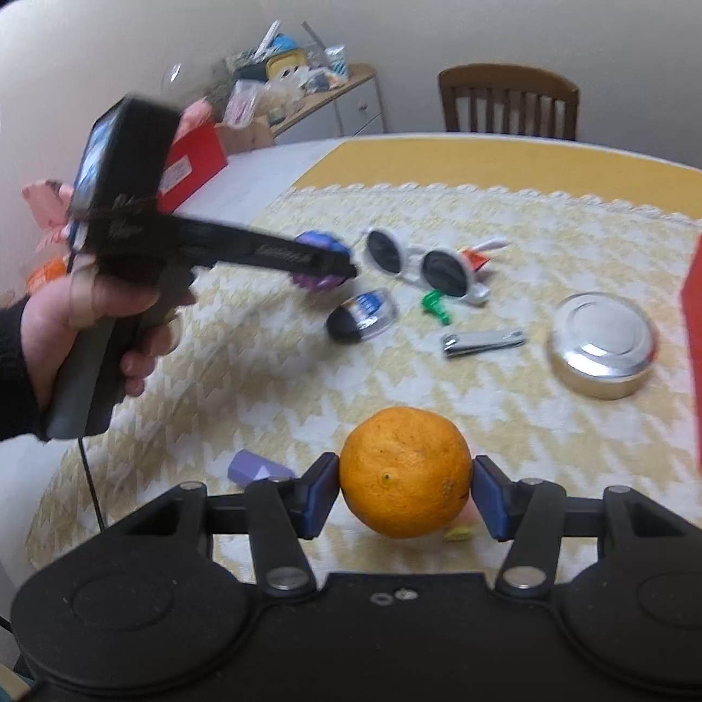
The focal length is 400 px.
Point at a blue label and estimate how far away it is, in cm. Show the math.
Location: (362, 319)
Edges: (352, 317), (380, 298)
Span in the image = sqrt((380 - 352)**2 + (317 - 298)**2) = 34 px
Real span ~ 2.5 cm
Depth = focal length * real span / span in the image = 400 * 2.5 / 34 = 29.4 cm
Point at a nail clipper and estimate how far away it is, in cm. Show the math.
Location: (481, 342)
Edges: (441, 347), (525, 335)
Span in the image = sqrt((525 - 441)**2 + (347 - 335)**2) = 85 px
Real span ~ 5.9 cm
Depth = focal length * real span / span in the image = 400 * 5.9 / 85 = 27.8 cm
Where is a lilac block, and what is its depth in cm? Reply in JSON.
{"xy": [257, 467], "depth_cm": 22.0}
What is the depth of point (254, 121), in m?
0.637
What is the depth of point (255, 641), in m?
0.042
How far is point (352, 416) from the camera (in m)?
0.253
